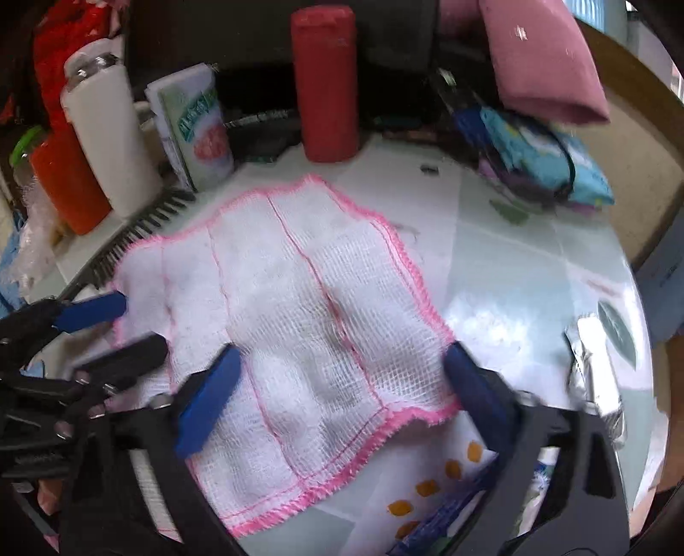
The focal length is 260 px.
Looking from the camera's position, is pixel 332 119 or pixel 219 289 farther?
pixel 332 119

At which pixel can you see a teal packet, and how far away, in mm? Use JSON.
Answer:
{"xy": [538, 158], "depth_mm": 172}

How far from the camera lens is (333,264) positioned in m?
0.131

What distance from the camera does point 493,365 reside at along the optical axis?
0.371ft

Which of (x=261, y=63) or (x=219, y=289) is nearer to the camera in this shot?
(x=219, y=289)

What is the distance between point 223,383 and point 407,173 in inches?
8.82

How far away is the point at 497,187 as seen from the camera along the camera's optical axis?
0.715 ft

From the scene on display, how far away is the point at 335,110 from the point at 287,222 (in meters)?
0.116

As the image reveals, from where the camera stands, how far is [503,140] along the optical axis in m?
0.187

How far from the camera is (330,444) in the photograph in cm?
9.0

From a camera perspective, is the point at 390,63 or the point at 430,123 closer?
the point at 390,63

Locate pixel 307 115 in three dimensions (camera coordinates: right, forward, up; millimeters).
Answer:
(-32, 211, 147)

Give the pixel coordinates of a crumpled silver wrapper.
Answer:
(594, 376)

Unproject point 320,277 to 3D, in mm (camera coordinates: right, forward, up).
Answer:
(-10, 127, -2)

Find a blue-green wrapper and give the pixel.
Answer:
(543, 474)

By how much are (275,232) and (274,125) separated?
206 millimetres

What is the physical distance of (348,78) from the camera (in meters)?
0.182

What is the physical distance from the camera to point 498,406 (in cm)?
6.1

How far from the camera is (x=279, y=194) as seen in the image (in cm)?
20.3

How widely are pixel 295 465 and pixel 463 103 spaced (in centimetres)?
28.7
